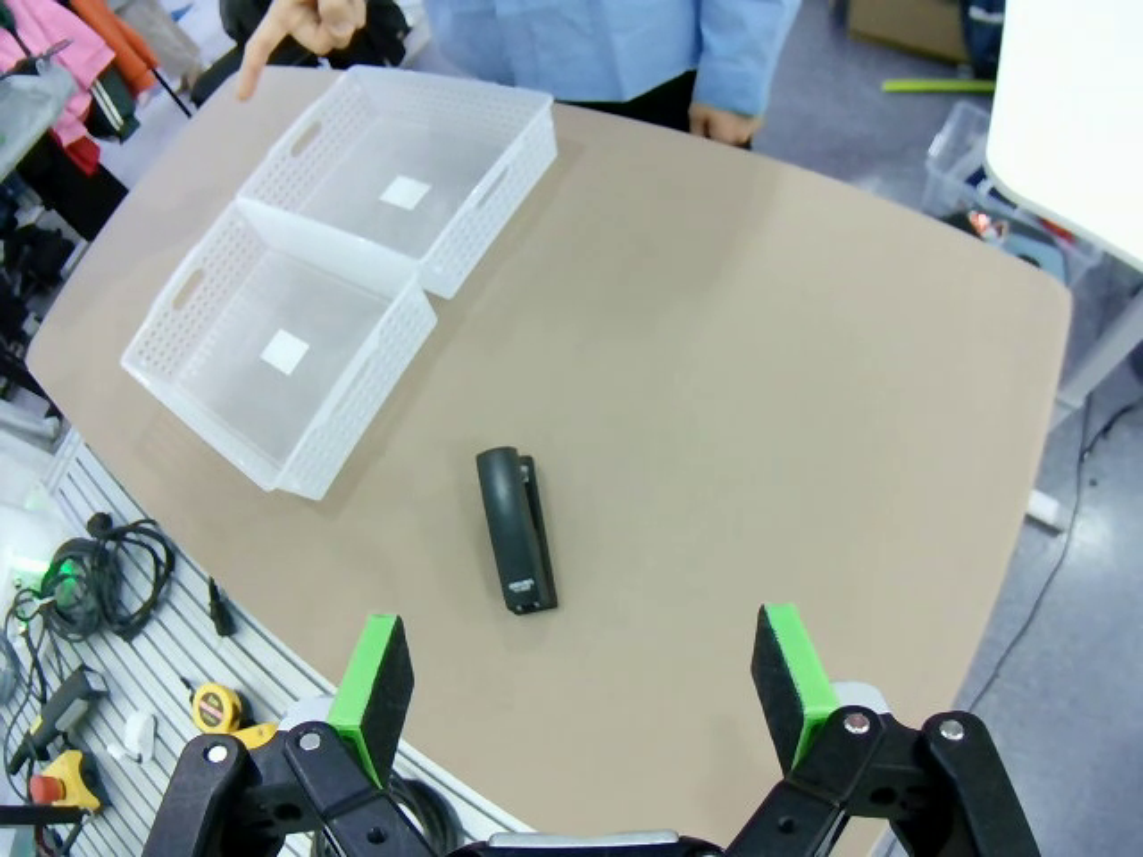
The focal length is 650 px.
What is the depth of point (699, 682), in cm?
41.8
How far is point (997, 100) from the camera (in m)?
0.548
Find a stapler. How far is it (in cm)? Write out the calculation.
Location: (513, 531)
Edge pixels: (502, 446), (531, 613)
Apparent span = √((531 − 502)² + (613 − 446)²) = 169 px
Physical span ≈ 11.8 cm
Distance from the camera = focal length × physical span / apparent span = 650 × 11.8 / 169 = 45.4 cm
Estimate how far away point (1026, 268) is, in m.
0.466
